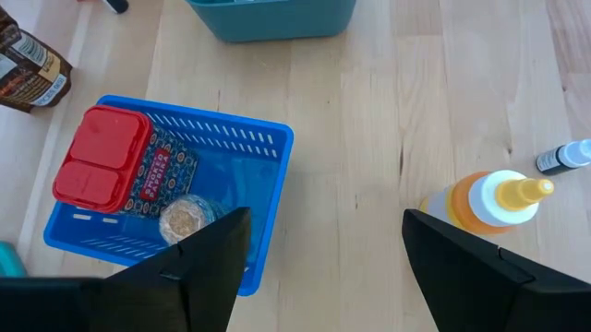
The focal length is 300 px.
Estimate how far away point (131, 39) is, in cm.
30.6
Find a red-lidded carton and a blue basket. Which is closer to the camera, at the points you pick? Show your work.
Red-lidded carton: at (126, 171), depth ≈ 18.2 cm
Blue basket: at (243, 144), depth ≈ 24.1 cm
Depths: 18.2 < 24.1
Answer: red-lidded carton
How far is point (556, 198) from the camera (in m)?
0.232
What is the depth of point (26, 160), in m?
0.282
